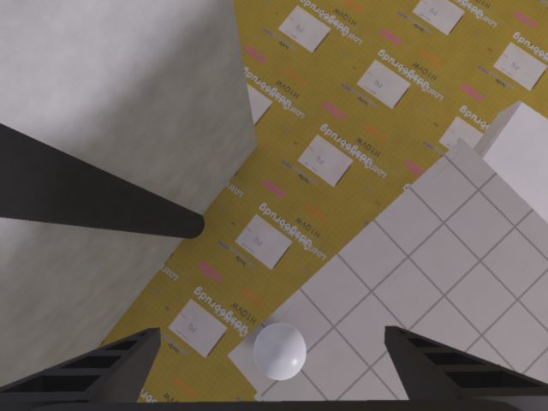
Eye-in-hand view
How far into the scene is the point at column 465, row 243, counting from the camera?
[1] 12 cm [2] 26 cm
2
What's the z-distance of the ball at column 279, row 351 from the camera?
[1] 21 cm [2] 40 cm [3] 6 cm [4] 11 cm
1
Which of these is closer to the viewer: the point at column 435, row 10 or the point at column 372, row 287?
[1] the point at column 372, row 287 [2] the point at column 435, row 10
1
